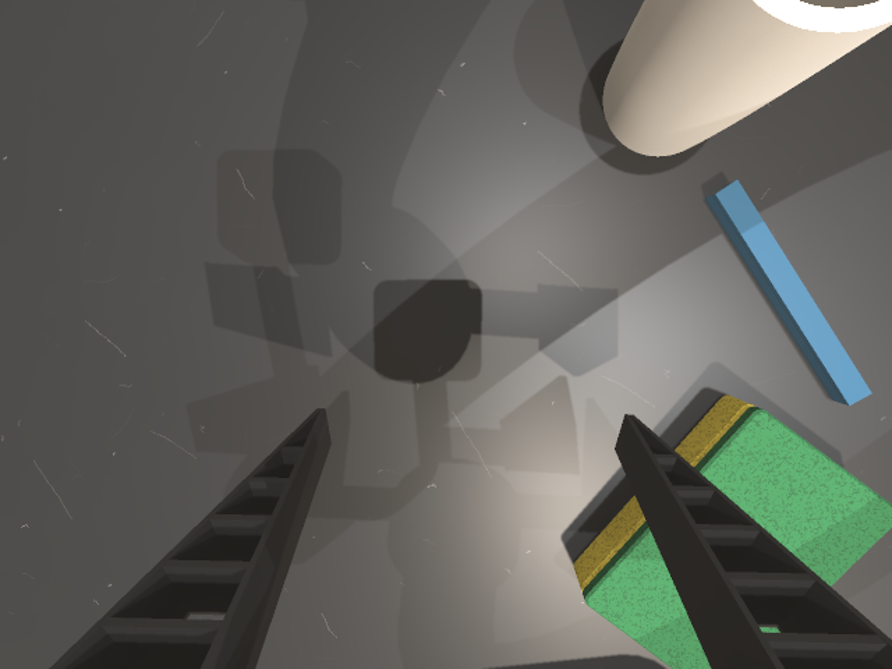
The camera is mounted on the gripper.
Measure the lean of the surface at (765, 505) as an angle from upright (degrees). 90
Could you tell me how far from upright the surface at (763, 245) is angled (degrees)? 90
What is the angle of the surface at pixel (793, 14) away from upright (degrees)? 90
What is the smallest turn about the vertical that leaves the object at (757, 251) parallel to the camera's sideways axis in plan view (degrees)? 56
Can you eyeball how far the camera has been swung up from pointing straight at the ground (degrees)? 8
